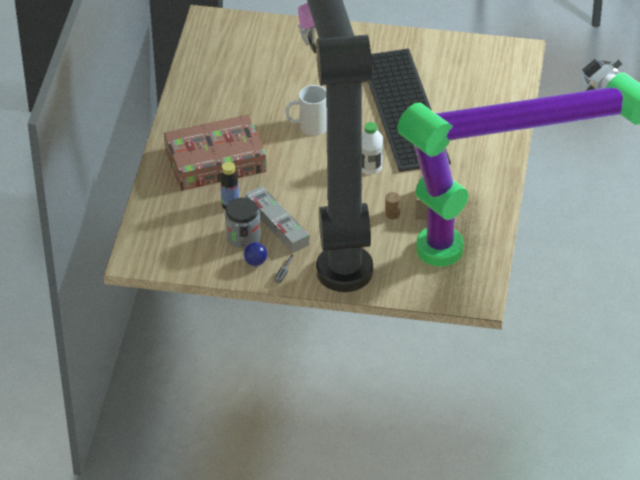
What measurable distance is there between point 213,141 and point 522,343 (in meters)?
1.137

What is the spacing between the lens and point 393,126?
19.271ft

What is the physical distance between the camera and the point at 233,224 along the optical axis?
18.201 ft

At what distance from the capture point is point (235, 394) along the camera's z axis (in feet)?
20.577

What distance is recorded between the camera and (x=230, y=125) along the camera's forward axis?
5.818m

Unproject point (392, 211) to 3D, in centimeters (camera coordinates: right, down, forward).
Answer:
(17.3, -6.8, 564.8)

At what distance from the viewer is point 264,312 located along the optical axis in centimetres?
648.0

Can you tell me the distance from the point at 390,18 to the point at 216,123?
1.651 m

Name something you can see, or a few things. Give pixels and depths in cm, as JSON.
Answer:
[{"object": "bottle", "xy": [371, 149], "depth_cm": 571.8}]

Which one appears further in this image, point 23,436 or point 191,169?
point 23,436

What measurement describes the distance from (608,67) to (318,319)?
132.3cm

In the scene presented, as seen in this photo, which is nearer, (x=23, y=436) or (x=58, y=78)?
(x=58, y=78)

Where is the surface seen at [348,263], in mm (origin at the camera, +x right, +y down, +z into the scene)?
(66, 54, 5468)

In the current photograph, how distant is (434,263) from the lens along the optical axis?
554.5 cm

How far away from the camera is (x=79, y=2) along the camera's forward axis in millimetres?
5513

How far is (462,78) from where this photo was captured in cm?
602.3

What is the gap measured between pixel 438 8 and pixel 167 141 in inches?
72.14

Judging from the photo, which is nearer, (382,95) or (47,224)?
(47,224)
